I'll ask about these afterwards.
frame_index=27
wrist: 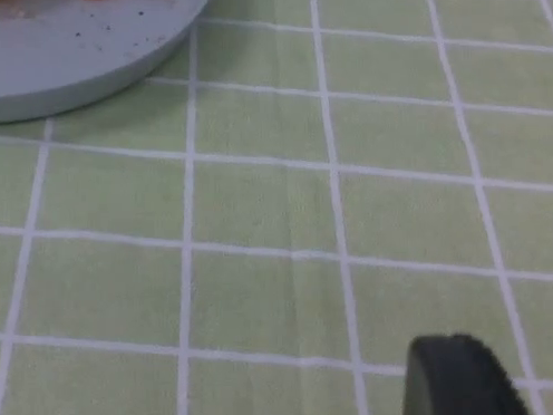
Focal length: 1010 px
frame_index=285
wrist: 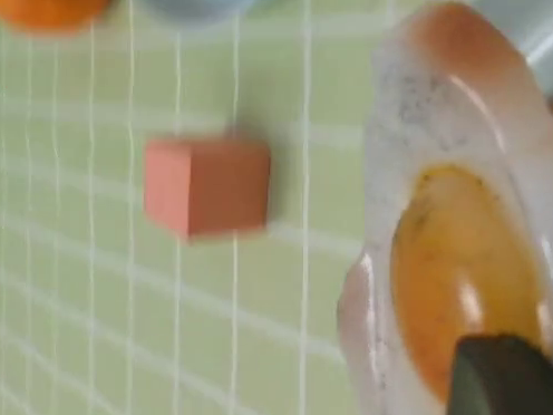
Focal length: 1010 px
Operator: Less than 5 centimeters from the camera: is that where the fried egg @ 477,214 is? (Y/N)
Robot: N
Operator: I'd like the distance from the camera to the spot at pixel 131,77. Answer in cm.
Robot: roughly 47.9 centimeters
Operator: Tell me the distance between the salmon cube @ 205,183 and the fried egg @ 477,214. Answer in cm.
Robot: roughly 25.6 centimeters
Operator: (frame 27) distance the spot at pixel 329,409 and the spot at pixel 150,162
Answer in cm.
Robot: roughly 10.3 centimeters
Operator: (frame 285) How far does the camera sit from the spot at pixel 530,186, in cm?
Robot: roughly 11.1 centimeters
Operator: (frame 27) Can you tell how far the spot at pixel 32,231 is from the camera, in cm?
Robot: roughly 29.8 centimeters
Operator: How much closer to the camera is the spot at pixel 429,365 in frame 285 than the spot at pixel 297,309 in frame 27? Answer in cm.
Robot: 16.3 centimeters
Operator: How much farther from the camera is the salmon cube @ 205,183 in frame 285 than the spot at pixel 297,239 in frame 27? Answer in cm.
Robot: 5.6 centimeters
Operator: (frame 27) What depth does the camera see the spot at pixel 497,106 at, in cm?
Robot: roughly 37.7 centimeters
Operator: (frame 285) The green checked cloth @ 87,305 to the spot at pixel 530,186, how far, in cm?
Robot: roughly 44.8 centimeters
